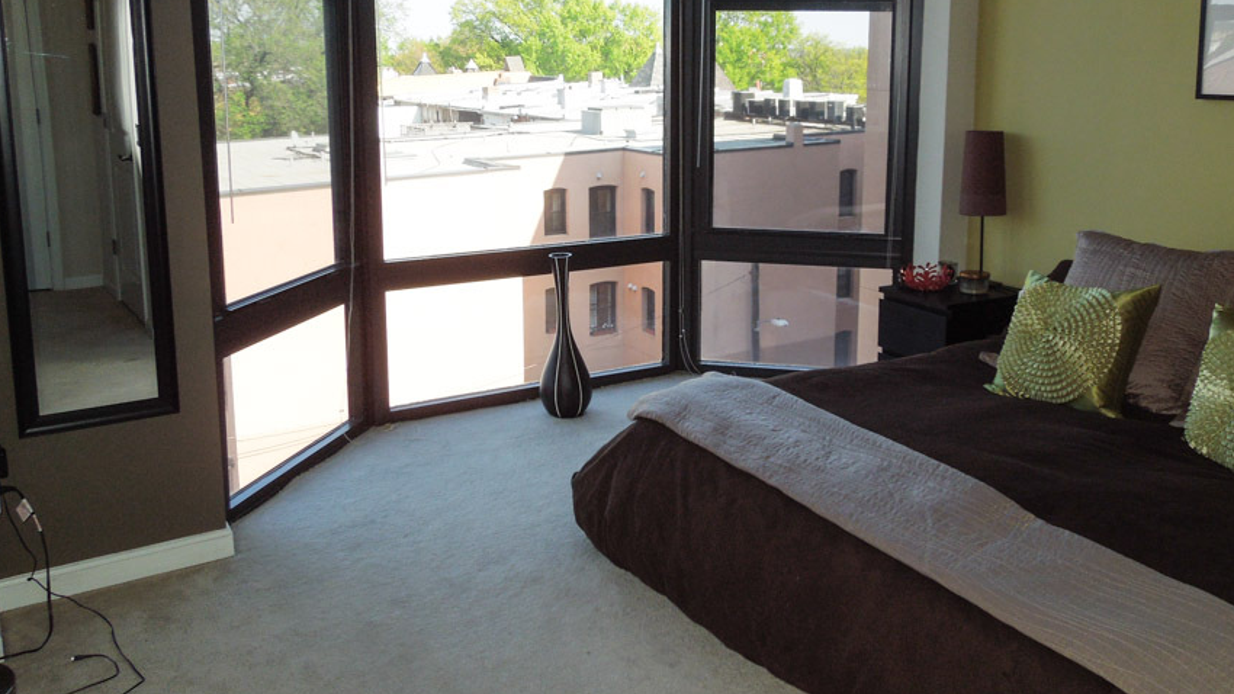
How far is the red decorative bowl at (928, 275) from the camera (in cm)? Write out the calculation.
Opposite edges: (899, 279), (956, 275)
Physical size: about 23.5 cm
Apparent size = sqrt((956 - 899)^2 + (279 - 275)^2) = 57 px
Focal length: about 1060 px
Distance from the camera = focal length * physical size / apparent size = 1060 * 23.5 / 57 = 437.0 cm
